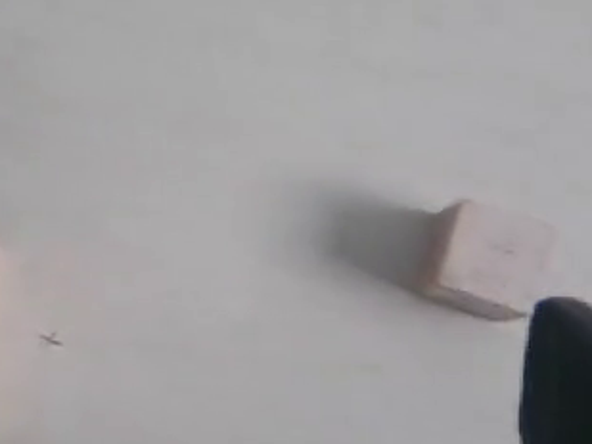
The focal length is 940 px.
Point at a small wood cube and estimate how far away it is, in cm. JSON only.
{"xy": [489, 255], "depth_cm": 38.6}
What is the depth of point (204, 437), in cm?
39.9
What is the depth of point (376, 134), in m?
0.438
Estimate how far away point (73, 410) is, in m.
0.400
